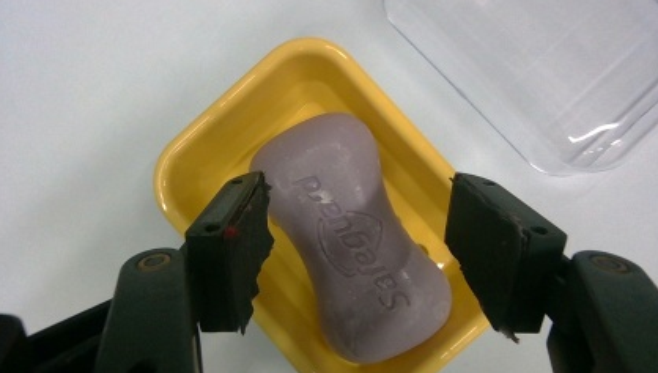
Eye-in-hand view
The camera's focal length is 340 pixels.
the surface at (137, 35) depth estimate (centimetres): 16.8
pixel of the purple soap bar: (351, 241)
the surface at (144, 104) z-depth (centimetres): 16.6
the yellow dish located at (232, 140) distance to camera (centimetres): 14.4
